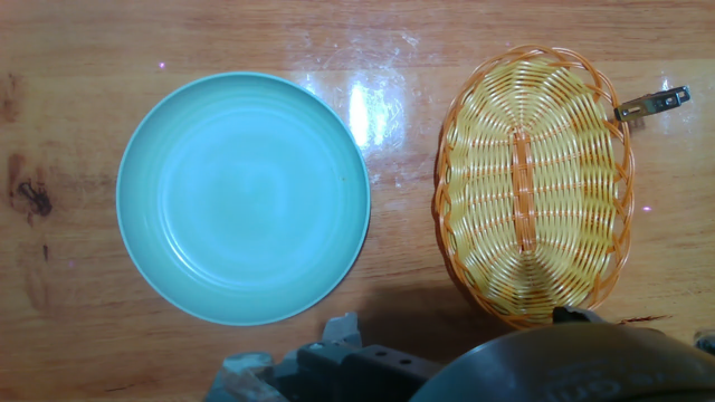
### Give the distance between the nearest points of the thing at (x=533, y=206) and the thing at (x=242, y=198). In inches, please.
2.0

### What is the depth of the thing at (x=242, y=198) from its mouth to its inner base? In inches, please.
0.9

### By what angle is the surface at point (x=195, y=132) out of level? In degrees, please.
13

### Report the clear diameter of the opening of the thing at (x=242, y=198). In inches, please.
7.5

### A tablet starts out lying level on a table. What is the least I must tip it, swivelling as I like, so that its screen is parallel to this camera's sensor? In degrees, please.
1

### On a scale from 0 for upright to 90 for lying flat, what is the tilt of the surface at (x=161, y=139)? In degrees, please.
56

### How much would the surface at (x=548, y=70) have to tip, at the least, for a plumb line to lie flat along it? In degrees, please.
42

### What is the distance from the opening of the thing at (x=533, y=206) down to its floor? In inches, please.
1.1

